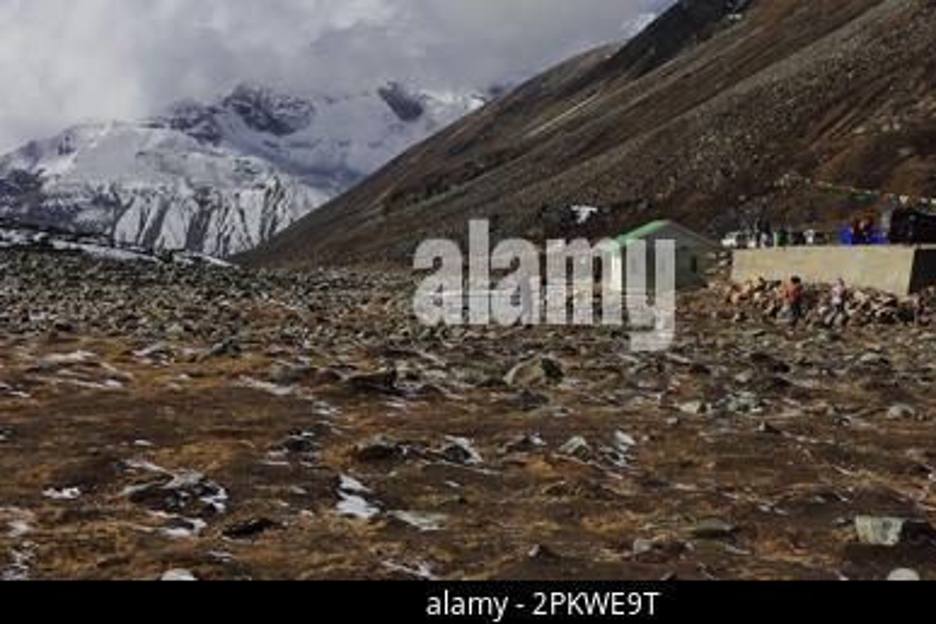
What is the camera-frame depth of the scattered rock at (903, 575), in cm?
1016.8
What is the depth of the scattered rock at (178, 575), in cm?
942.2
